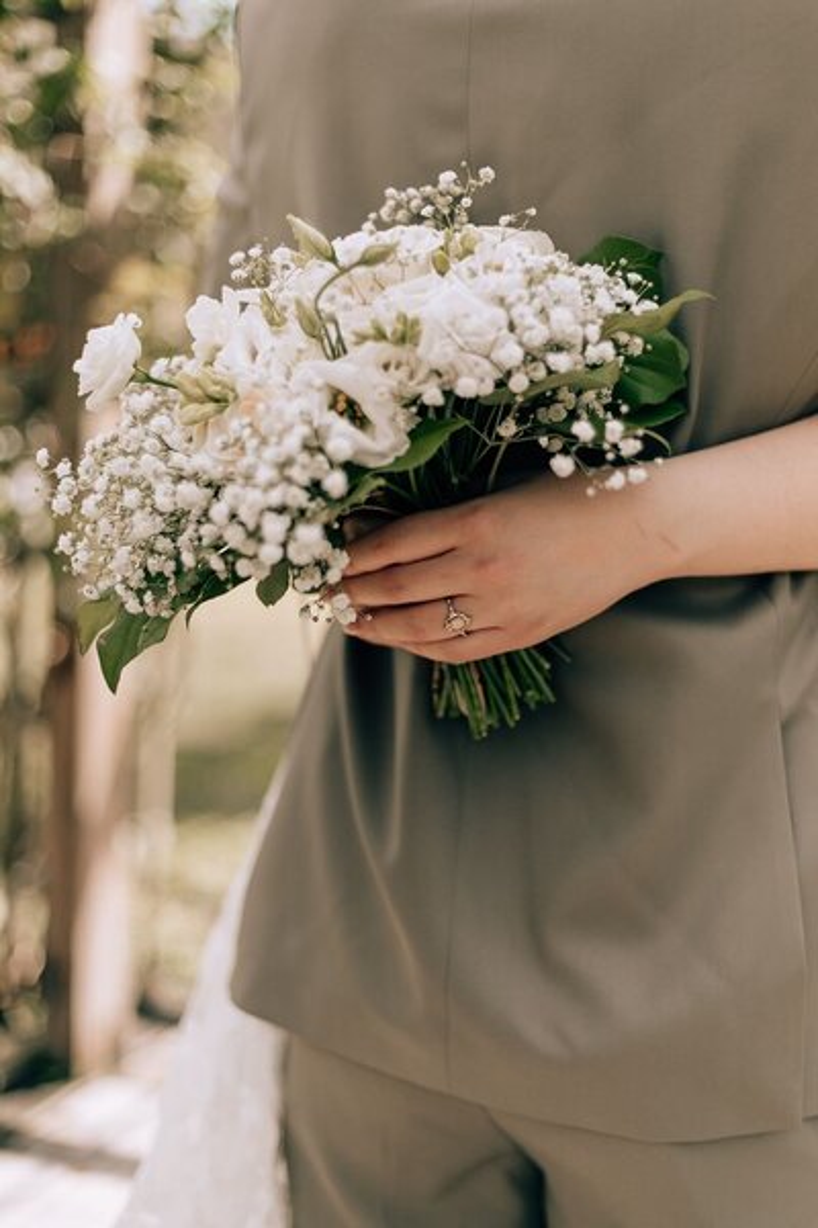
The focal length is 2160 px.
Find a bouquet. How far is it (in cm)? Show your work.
Position in the image: (365, 414)
Edges: (58, 543), (696, 291)
Span in the image = √((696 - 58)² + (543 - 291)²) = 686 px
Actual span ≈ 33.0 cm
Distance from the camera = focal length · actual span / span in the image = 2160 · 33.0 / 686 = 103.9 cm
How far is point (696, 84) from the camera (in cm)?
111.2
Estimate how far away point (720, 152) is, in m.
1.110
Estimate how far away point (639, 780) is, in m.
1.146
